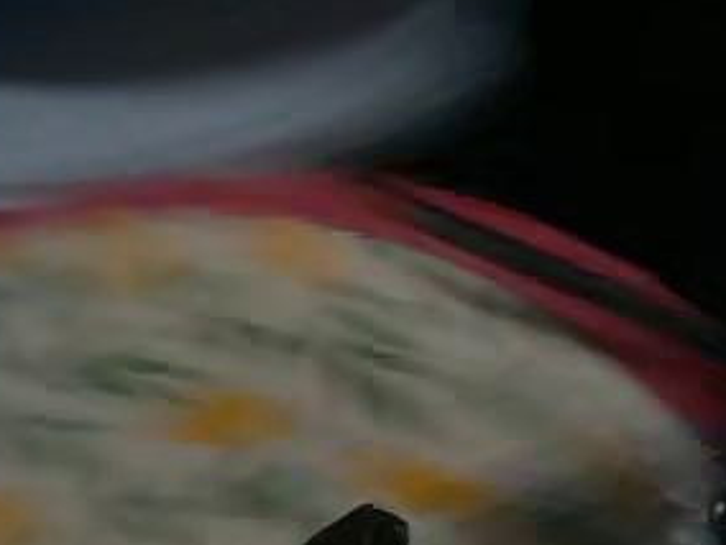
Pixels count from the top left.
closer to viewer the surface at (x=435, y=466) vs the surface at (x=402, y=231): The surface at (x=435, y=466)
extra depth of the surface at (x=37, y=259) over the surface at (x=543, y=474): 6.1 cm
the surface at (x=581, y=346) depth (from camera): 18.2 cm
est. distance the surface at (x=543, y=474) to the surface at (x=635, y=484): 1.5 cm
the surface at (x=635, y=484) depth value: 15.6 cm
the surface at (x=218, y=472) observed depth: 16.8 cm
